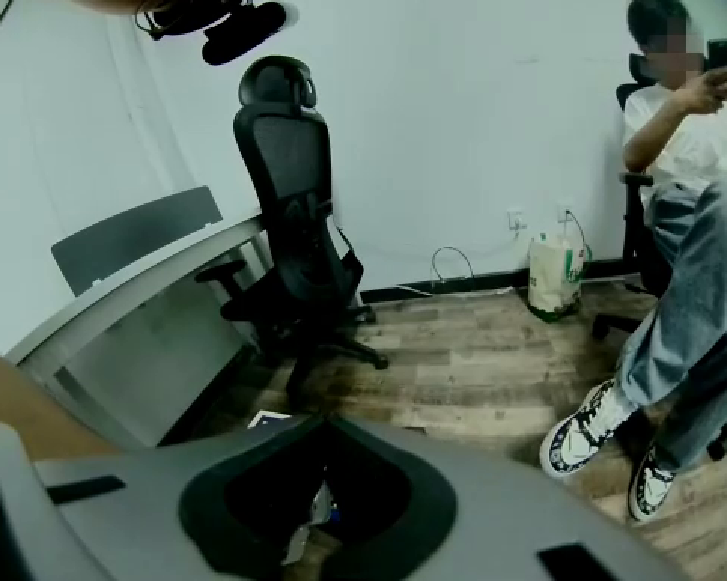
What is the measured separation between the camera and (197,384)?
903 millimetres

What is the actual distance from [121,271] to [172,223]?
747mm

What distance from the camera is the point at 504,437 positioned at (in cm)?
55.2

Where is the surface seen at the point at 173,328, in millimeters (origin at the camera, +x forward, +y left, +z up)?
(837, 879, -170)

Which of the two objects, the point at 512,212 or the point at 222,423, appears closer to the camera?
the point at 222,423

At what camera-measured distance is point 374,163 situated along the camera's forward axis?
1003mm

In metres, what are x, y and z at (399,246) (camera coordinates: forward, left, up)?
(1.197, -0.191, 0.233)

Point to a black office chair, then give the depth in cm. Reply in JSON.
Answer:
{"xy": [295, 196], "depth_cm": 70.3}

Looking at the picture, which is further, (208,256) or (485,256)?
(485,256)

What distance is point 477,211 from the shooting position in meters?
1.02

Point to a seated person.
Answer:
[703, 225]

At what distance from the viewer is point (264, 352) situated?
1218mm

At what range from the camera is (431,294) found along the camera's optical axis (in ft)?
4.27

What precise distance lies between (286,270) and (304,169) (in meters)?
0.36

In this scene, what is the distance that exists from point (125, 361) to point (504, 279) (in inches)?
72.08

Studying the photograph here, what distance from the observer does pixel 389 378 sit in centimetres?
88.2

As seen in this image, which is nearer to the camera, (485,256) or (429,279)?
(485,256)

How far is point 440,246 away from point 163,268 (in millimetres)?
1137

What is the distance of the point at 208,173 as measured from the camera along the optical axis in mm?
1035

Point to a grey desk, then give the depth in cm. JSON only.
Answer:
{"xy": [137, 301], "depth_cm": 30.0}
